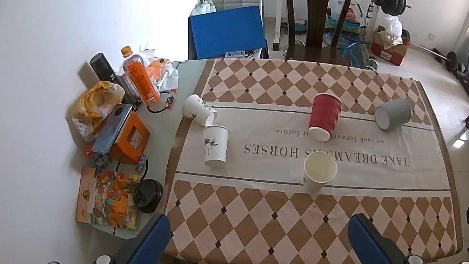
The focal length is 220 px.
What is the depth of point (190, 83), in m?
0.714
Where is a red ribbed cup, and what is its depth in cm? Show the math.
Position in the image: (324, 116)
Opposite edges: (318, 141), (330, 94)
Size in pixels = √((330 - 318)² + (141 - 94)²) = 49 px
Actual size ≈ 13.1 cm
Distance = focal length × actual size / size in pixels = 220 × 13.1 / 49 = 58.8 cm
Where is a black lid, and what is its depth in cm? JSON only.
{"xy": [147, 200], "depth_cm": 46.5}
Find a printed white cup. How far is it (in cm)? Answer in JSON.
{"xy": [215, 146], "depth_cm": 51.2}
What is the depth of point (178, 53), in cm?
105.3
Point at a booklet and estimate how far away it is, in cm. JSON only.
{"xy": [107, 201], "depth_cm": 45.4}
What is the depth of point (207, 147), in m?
0.515
